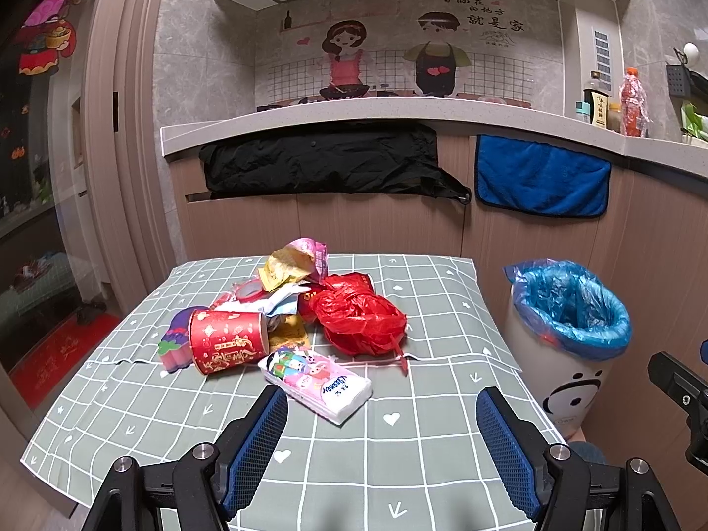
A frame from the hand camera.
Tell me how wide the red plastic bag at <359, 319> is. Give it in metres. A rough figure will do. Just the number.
0.07

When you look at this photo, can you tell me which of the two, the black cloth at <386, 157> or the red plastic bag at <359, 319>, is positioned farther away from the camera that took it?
black cloth

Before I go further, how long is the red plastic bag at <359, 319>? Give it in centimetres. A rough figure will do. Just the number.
11

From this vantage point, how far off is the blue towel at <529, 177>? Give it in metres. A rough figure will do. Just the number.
0.60

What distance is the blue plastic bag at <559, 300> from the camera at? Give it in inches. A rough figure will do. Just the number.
20

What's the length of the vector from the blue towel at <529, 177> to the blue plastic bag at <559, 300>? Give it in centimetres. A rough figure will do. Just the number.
30

